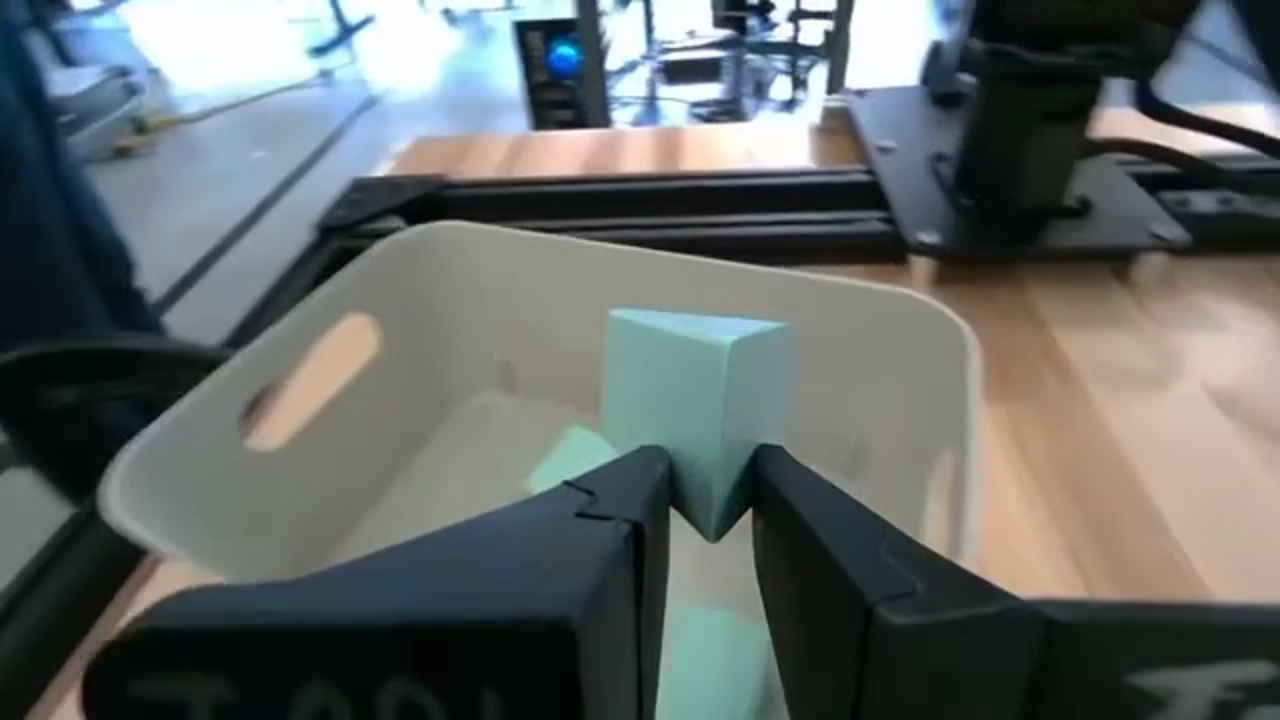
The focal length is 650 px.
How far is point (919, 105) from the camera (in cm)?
42.2
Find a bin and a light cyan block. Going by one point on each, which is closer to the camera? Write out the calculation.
Bin: pixel (901, 341), depth ≈ 18.8 cm
Light cyan block: pixel (691, 409), depth ≈ 9.9 cm
Comparison: 9.9 < 18.8
Closer to the camera: light cyan block
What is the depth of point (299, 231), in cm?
220.3
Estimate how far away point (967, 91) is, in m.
0.42
